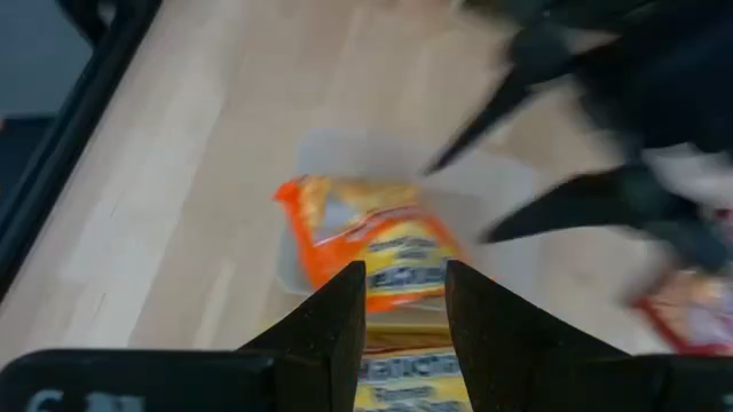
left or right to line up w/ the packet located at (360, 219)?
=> Left.
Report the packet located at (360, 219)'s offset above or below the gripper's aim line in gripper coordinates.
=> Down by 0.045m.
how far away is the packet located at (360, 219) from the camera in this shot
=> 0.276m.
